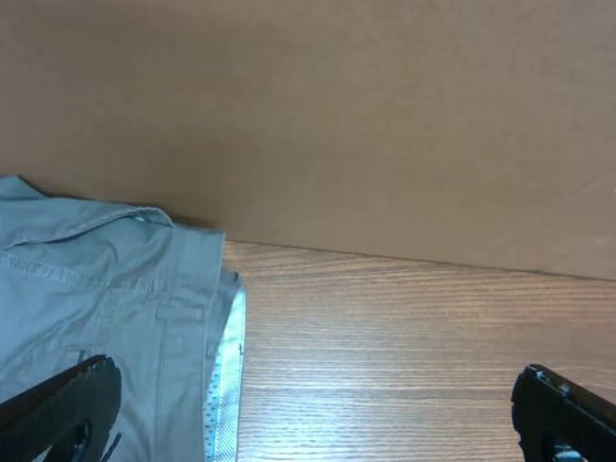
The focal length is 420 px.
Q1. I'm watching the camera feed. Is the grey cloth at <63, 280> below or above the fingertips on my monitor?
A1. Above

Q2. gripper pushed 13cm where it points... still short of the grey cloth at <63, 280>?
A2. Yes

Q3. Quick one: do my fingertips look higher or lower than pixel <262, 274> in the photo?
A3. Lower

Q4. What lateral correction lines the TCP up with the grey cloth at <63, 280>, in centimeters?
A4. Left 22.4cm

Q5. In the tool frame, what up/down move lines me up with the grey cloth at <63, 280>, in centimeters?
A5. Down 12.4cm

